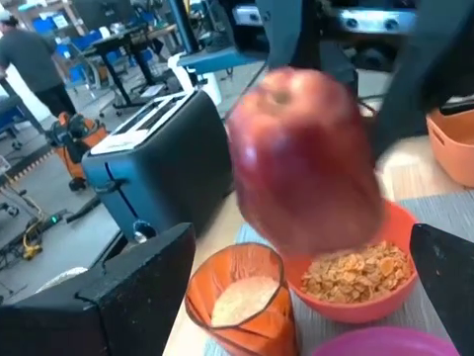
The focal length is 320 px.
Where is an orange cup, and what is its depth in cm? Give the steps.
Pixel: (263, 336)
Endpoints: (186, 309), (289, 297)
Span in pixels = sqrt((289 - 186)^2 + (309 - 297)^2) = 104 px
Actual span ≈ 8.6 cm
Depth = focal length * actual span / span in pixels = 320 * 8.6 / 104 = 26.5 cm
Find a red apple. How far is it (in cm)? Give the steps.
Pixel: (310, 202)
Endpoints: (279, 69), (322, 251)
Span in pixels = sqrt((322 - 279)^2 + (251 - 69)^2) = 187 px
Actual span ≈ 7.2 cm
Depth = focal length * actual span / span in pixels = 320 * 7.2 / 187 = 12.3 cm
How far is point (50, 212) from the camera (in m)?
2.573
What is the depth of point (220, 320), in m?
0.288
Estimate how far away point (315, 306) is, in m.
0.291
